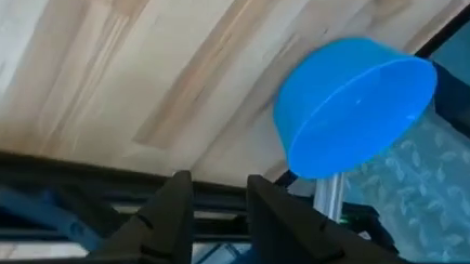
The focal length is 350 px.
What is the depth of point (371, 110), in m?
0.281
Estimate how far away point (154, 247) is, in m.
0.062
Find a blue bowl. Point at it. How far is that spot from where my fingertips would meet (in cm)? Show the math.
Where the fingertips would meet: at (225, 188), depth ≈ 11.0 cm
Blue bowl: at (354, 97), depth ≈ 28.4 cm
Forward = object depth − fingertip depth = 28.4 − 11.0 = 17.4 cm
Right of the fingertips ≈ 12.2 cm
Down from the fingertips ≈ -4.3 cm
Total distance = √(forward² + right² + down²) = √(17.4² + 12.2² + (-4.3)²) = 21.7 cm
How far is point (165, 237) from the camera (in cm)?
6.6
